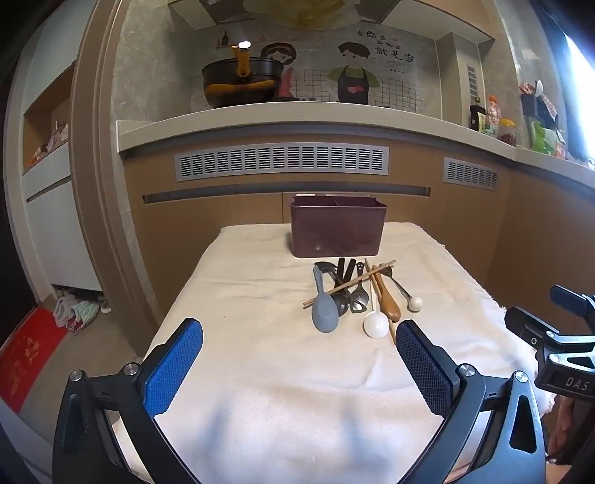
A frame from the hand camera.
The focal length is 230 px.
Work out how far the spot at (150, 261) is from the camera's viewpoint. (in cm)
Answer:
67.2 centimeters
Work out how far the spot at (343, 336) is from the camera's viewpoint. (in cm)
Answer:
26.5 centimeters
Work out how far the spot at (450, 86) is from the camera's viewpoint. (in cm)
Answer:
77.0 centimeters
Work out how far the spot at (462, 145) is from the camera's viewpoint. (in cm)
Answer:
51.8 centimeters
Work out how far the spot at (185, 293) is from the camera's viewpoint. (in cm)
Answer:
34.2 centimeters
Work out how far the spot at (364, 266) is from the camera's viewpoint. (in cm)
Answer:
41.5 centimeters
